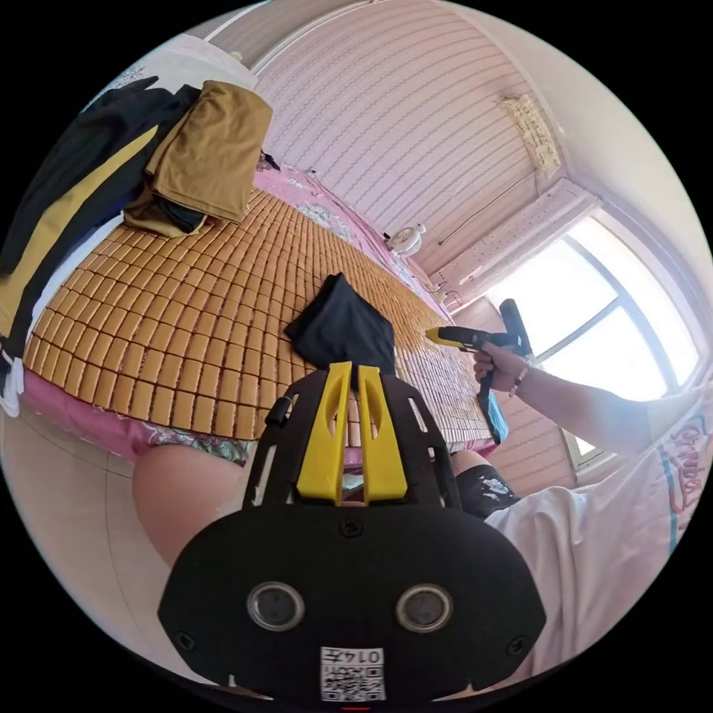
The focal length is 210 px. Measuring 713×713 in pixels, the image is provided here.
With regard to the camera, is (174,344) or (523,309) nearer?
(174,344)

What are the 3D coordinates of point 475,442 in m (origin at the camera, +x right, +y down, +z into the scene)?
(0.402, 0.271, 0.625)

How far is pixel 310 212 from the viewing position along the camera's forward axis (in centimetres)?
69.3

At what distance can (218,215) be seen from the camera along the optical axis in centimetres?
26.3

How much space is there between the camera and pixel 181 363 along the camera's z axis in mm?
171

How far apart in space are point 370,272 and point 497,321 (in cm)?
150.1

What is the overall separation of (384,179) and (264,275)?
66.63 inches

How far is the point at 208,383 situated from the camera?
0.183 metres

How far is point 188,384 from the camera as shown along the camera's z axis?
168 millimetres

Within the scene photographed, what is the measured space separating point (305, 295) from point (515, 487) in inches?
73.01

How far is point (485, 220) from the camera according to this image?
5.242ft

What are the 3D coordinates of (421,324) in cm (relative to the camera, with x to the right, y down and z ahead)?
(25.0, -15.4, 80.7)

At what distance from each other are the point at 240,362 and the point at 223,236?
278 millimetres

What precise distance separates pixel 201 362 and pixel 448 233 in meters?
2.288

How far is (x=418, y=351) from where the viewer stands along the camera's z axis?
0.618 metres

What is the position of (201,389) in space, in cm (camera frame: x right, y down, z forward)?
(-16.0, 2.6, 17.6)

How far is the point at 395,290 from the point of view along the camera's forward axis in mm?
818

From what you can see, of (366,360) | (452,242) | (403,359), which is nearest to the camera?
(366,360)

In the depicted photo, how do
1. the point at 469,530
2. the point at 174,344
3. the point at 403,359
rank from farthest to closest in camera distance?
the point at 403,359 > the point at 174,344 > the point at 469,530

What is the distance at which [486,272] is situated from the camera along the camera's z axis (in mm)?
1623

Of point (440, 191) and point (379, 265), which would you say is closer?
point (379, 265)

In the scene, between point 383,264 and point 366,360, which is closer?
point 366,360

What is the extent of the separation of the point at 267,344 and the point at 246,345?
1.19 inches
